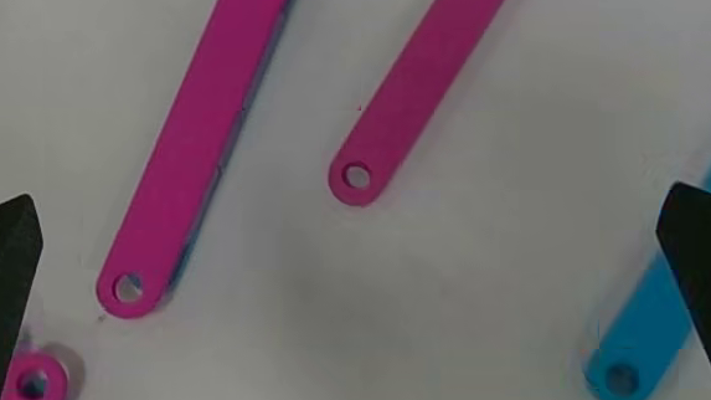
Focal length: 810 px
distance from camera to the surface at (613, 362): 23.0 cm.
d(the surface at (611, 360), the surface at (72, 51)): 19.2 cm.
sensor-to-surface at (632, 359) distance: 22.9 cm.
distance from camera to the surface at (217, 378): 23.8 cm.
depth to the surface at (72, 51): 26.3 cm.
range the surface at (586, 66) to the surface at (217, 378): 14.8 cm.
distance from camera to the surface at (246, 153): 25.4 cm.
the surface at (613, 362) to the surface at (632, 359) straight line: 0.5 cm.
